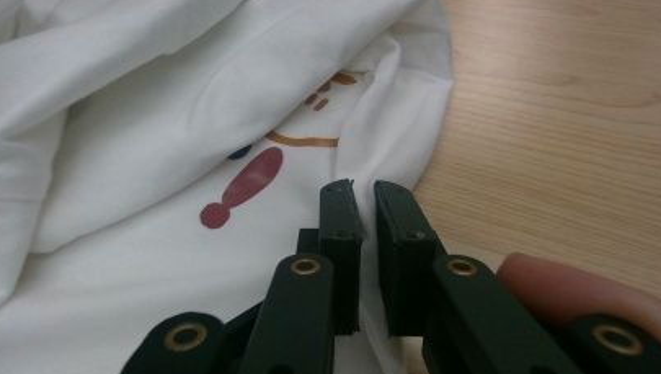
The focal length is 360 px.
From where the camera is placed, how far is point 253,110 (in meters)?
0.122

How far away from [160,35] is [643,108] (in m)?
0.185

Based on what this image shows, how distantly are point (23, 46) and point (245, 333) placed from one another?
113 millimetres

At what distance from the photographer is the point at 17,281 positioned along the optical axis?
94 mm

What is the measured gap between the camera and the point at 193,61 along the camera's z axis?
0.137 metres

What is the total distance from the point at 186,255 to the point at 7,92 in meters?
0.071

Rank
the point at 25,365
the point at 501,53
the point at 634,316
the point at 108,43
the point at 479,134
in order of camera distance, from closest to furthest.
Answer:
1. the point at 634,316
2. the point at 25,365
3. the point at 108,43
4. the point at 479,134
5. the point at 501,53

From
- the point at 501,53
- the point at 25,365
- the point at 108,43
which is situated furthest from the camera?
the point at 501,53

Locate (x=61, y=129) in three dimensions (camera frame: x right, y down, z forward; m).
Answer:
(-0.089, -0.019, 0.117)

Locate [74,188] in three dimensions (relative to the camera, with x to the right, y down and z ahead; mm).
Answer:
(-76, 0, 105)

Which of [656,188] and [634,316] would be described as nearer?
[634,316]

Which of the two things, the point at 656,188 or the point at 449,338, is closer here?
the point at 449,338

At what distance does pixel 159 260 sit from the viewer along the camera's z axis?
0.095 m

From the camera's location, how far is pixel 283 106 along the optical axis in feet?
0.411

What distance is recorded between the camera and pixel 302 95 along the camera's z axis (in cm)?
13.0

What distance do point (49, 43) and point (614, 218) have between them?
0.186 m

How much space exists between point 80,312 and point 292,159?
69 mm

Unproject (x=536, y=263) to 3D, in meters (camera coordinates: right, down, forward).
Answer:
(0.041, 0.015, 0.070)

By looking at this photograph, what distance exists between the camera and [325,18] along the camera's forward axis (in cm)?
13.4

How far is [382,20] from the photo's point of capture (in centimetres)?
13.4

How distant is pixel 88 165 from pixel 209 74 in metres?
0.053

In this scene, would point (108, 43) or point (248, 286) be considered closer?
point (248, 286)

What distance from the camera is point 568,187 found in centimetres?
12.1
